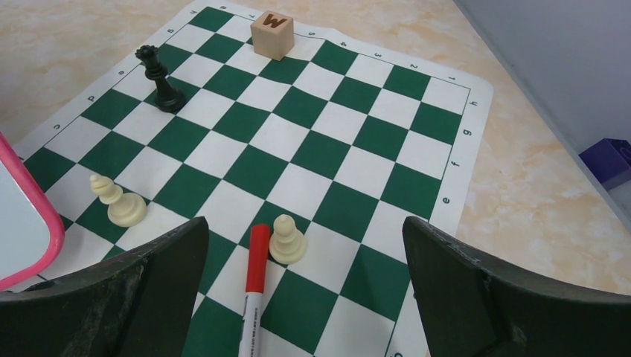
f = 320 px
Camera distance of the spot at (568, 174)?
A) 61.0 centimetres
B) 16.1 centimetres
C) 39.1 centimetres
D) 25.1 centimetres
D
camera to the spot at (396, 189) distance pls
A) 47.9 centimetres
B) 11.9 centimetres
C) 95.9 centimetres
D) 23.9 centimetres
D
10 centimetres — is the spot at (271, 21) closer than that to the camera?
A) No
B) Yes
A
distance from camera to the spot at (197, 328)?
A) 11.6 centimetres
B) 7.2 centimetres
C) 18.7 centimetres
C
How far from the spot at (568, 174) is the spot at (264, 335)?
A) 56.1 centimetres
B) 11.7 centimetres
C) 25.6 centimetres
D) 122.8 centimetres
C
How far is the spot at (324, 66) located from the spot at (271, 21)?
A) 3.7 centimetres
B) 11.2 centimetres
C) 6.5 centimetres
C
